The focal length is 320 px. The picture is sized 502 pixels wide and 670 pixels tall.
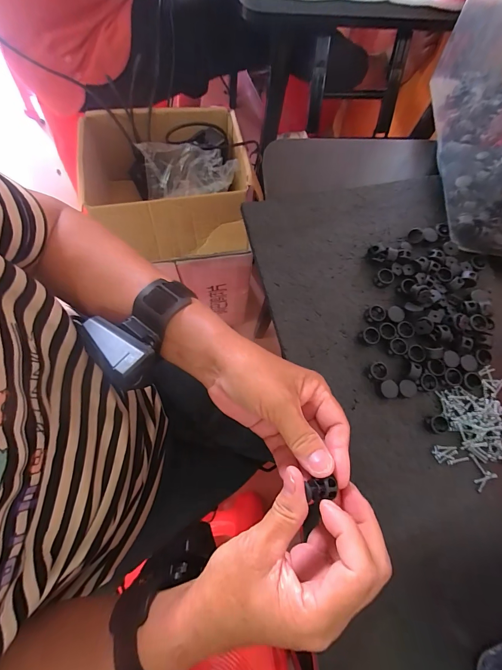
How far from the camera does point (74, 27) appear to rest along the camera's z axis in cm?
55.4

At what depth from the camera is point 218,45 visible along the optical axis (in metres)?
0.661

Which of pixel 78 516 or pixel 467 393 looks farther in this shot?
pixel 467 393

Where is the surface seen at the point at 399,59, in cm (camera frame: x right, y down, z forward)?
(29.3, -54.5, 62.5)

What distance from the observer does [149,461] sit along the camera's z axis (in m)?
0.360

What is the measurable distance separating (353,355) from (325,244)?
0.120m

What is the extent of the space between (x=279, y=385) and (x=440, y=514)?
0.184 metres

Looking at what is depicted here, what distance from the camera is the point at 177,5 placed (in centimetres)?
60.7

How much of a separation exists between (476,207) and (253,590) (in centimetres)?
39.8

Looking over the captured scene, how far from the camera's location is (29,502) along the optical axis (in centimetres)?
22.4

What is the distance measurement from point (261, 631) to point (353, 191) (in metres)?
0.386

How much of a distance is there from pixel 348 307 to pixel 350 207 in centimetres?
11.9

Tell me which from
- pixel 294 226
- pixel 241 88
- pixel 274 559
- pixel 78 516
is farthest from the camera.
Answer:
pixel 241 88

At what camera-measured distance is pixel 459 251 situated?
33.3 centimetres

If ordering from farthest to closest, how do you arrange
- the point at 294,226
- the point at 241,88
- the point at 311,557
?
the point at 241,88 > the point at 294,226 > the point at 311,557

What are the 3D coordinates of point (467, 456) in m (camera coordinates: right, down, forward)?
(0.194, 0.108, 0.284)

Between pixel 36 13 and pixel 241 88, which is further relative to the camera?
pixel 241 88

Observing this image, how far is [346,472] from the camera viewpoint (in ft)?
0.693

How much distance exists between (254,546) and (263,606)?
29 millimetres

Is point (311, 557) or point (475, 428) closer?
point (311, 557)

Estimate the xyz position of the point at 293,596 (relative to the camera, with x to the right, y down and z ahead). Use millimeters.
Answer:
(24, 147, 179)

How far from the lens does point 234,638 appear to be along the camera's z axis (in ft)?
0.603

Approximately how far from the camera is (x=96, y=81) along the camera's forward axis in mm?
620
